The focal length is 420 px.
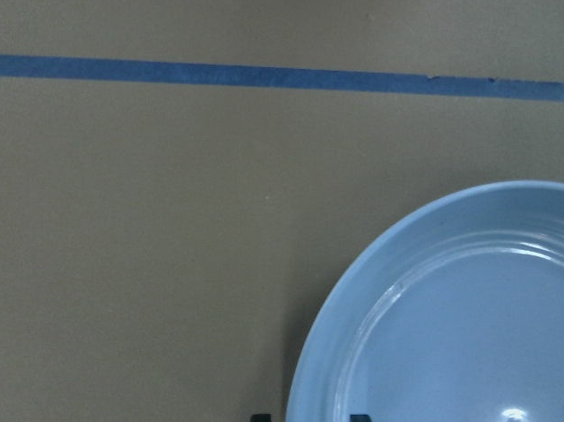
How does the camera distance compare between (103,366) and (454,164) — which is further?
(454,164)

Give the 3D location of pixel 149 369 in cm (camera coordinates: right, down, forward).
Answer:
(-5.3, 6.3, 16.6)

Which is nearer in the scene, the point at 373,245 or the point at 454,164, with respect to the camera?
the point at 373,245

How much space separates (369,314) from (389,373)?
0.03m

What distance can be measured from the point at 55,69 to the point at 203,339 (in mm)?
131

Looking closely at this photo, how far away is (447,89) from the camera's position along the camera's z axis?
197 millimetres

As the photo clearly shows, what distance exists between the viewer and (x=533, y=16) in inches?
8.20

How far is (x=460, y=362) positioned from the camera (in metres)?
0.17

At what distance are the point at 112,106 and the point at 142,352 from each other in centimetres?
10.4

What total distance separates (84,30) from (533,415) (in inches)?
9.92

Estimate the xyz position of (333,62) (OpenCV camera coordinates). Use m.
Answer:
(0.024, -0.069, 0.193)

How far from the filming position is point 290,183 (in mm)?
183

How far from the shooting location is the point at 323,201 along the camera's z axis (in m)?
0.18

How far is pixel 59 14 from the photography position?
0.599 feet

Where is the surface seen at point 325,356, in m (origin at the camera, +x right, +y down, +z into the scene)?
(0.017, 0.056, 0.160)

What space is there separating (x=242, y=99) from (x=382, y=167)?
70mm

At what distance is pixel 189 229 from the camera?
0.17 m

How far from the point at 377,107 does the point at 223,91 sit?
0.230 ft

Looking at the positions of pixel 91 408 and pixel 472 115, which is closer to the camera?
pixel 91 408

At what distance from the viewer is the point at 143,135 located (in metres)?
0.18

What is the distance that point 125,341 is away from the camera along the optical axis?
0.17 metres
